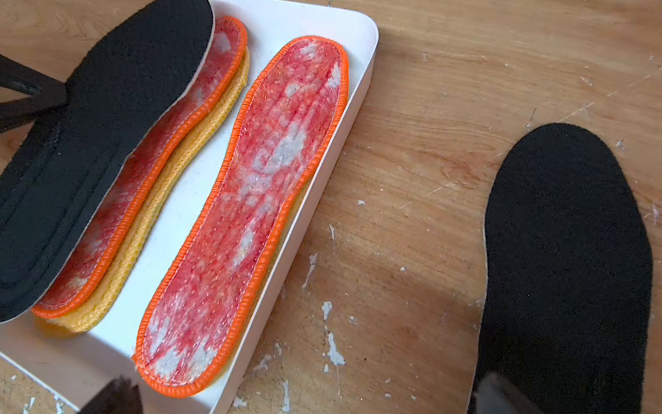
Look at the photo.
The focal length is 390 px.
the spot at pixel (220, 50) depth estimate - 30.0 centimeters
farther from lens, the spot at pixel (428, 51) or the spot at pixel (37, 115) - the spot at pixel (428, 51)
greater camera distance (the spot at pixel (597, 51), the spot at pixel (439, 280)) - the spot at pixel (597, 51)
d(the spot at pixel (132, 38), the spot at pixel (428, 51)) - 22.3 centimeters
depth gap the spot at pixel (132, 38) vs the spot at pixel (359, 380) - 5.1 centimeters
